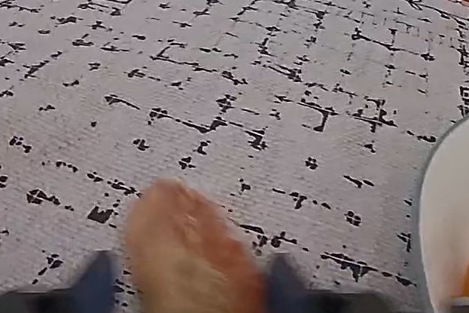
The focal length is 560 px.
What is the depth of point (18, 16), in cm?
30.7
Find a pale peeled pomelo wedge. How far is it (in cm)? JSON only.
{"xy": [195, 286], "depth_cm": 12.8}
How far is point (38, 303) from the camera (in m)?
0.09
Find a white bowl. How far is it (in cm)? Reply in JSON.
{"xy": [468, 161], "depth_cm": 18.1}
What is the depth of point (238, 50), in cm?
28.4
